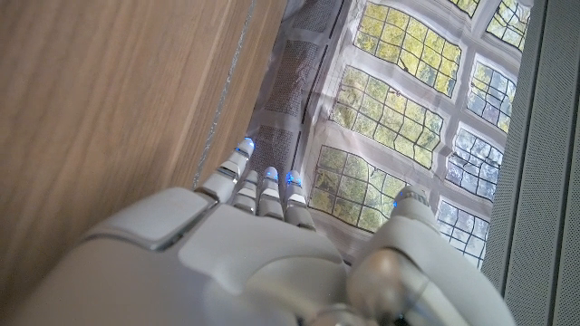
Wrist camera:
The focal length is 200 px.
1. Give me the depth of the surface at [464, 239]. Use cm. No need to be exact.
62 centimeters
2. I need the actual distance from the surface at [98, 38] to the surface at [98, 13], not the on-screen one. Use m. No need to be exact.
0.01 meters
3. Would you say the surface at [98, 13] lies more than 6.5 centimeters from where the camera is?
Yes
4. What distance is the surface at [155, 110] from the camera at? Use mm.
168 millimeters
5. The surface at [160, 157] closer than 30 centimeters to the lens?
Yes
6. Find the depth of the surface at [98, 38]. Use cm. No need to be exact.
11 centimeters
